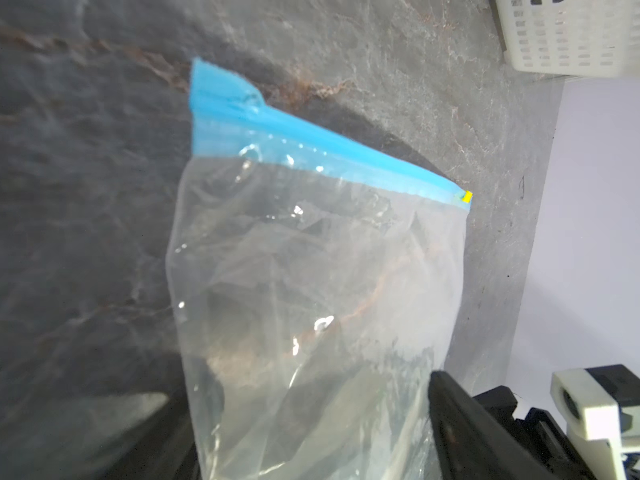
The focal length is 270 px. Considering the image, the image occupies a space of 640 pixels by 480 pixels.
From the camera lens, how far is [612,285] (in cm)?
54.2

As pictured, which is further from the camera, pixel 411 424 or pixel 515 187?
pixel 515 187

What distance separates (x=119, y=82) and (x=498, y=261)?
1.444ft

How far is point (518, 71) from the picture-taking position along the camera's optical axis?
31.0cm

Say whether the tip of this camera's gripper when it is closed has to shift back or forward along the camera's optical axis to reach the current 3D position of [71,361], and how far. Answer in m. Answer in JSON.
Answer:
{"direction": "back", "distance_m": 0.025}

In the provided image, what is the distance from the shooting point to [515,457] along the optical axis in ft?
0.202

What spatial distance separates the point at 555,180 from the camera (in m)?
0.602

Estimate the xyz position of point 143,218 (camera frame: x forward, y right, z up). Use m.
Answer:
(0.076, -0.050, 0.006)

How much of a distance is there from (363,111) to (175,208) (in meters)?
0.097

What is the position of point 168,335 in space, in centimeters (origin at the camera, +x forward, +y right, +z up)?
(8.5, -4.8, -2.8)

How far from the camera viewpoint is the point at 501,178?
0.325 metres

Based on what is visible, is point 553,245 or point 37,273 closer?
point 37,273

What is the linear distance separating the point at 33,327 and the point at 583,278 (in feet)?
2.633

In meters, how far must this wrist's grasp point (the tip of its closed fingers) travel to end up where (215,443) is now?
0.042

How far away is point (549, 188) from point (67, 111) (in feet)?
2.617

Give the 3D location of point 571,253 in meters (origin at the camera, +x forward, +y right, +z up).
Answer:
(0.579, 0.541, -0.026)

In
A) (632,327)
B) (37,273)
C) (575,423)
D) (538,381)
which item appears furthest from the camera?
(538,381)

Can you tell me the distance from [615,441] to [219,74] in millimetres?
296

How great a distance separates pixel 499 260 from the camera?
14.94 inches

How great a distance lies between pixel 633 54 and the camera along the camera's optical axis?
200mm

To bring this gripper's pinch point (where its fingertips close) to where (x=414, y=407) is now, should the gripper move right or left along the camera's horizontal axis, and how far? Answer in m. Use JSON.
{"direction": "right", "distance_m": 0.082}

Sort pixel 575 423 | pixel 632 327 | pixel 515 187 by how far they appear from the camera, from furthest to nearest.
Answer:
pixel 632 327, pixel 515 187, pixel 575 423

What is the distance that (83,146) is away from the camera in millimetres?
65

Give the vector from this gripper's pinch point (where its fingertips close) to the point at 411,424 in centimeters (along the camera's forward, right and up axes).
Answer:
(13.8, 7.9, -9.8)

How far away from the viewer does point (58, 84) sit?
2.38 inches

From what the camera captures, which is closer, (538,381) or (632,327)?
(632,327)

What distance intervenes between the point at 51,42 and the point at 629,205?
82.7cm
